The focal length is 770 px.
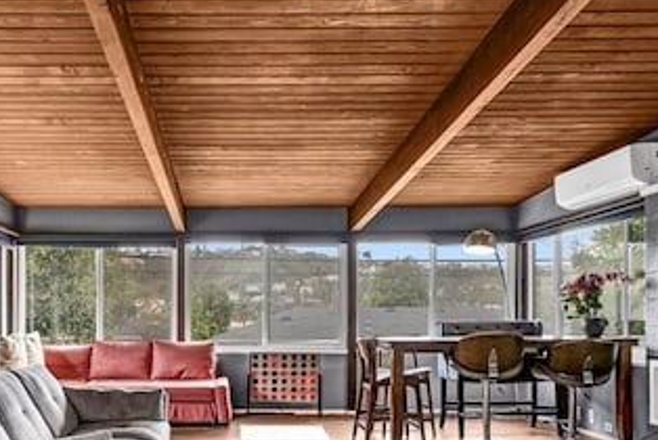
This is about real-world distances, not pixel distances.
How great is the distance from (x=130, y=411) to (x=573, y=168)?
4.38m

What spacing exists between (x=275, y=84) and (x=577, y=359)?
3.01 meters

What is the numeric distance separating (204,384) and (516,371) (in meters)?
3.11

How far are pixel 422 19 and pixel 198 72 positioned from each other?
137 cm

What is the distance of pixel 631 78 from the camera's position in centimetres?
485

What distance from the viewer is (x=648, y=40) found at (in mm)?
4291

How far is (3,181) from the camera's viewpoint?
7.36 metres

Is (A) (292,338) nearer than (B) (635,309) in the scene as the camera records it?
No

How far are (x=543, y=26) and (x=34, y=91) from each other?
3149 millimetres

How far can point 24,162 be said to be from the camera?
6.69 meters

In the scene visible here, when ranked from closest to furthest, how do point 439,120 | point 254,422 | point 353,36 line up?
point 353,36
point 439,120
point 254,422

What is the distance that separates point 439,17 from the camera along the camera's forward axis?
402cm

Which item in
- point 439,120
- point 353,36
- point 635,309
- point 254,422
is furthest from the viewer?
point 254,422

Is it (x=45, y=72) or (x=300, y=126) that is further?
(x=300, y=126)

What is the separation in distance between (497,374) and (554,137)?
6.18 ft

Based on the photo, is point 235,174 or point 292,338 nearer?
point 235,174

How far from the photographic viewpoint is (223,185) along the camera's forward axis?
299 inches

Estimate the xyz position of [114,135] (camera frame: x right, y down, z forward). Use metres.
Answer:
(-1.65, -0.64, 5.92)

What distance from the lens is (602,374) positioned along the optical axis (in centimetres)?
576

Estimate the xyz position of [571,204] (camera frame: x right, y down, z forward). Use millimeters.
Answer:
(2037, -119, 6664)

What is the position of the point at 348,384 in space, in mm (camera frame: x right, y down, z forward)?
(219, 1848, 8528)

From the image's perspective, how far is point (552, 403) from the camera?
7.98 m

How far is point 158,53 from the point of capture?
431cm
